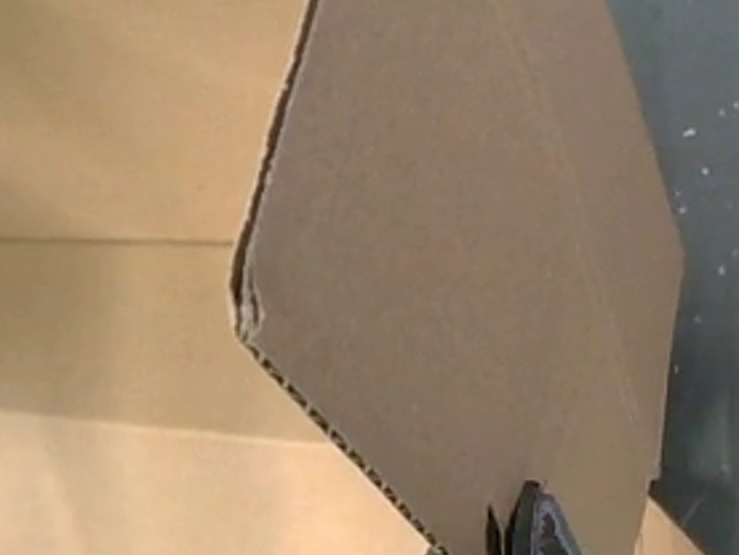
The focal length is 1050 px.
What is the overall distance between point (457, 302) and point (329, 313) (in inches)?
1.14

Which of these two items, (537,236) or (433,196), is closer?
(433,196)

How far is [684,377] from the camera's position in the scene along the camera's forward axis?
0.904ft

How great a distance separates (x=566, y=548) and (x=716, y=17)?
202 millimetres

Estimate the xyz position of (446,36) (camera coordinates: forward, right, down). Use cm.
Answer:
(13.1, 1.0, -2.9)

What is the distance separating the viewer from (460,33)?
0.442 ft

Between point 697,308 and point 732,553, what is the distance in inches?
2.64

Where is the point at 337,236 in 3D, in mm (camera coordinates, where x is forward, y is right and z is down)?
(107, -3, -4)

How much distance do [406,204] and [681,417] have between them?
0.181 metres

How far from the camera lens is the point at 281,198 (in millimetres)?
100

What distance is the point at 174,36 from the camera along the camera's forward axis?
0.207m

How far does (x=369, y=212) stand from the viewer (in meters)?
0.113

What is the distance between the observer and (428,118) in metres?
0.125

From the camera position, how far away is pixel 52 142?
269mm

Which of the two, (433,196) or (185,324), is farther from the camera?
(185,324)

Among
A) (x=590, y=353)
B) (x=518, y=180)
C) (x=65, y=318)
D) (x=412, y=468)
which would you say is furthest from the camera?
(x=65, y=318)

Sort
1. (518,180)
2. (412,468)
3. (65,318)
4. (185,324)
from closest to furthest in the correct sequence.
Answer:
(412,468) < (518,180) < (185,324) < (65,318)

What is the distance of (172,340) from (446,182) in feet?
0.635

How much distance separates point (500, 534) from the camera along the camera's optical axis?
0.415 feet

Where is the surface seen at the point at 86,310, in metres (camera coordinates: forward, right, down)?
(0.326, -0.082, 0.011)

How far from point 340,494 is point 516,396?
0.466 ft

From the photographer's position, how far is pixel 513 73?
0.491ft

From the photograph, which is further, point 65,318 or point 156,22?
point 65,318
